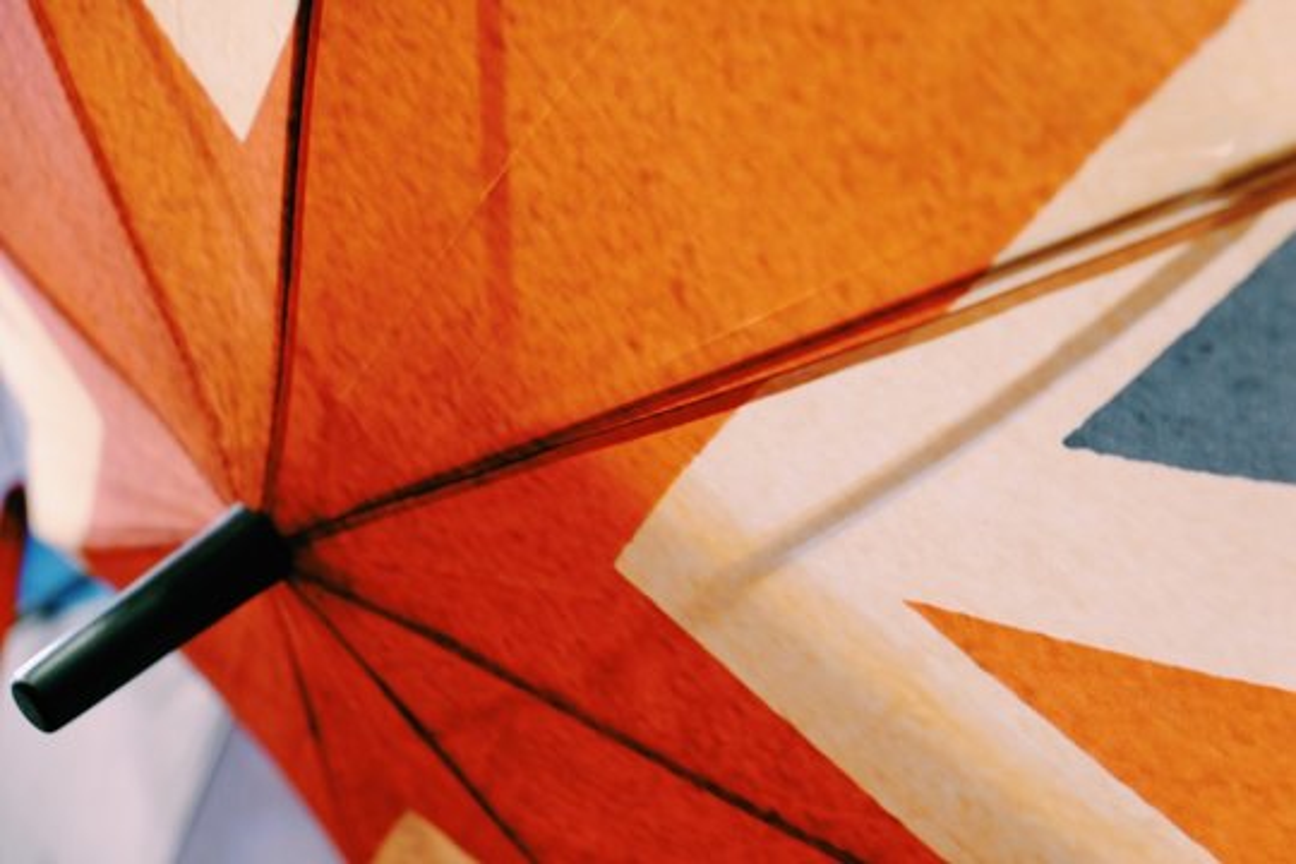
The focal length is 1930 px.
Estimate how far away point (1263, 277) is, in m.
0.262
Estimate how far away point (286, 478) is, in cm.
36.9
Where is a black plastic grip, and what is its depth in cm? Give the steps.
Pixel: (154, 618)
Endpoints: (22, 711), (277, 531)
Span in pixels = √((277 − 22)² + (711 − 531)²) = 312 px
Physical span ≈ 6.0 cm
Depth = focal length × physical span / span in pixels = 1930 × 6.0 / 312 = 37.1 cm
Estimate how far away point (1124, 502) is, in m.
0.287
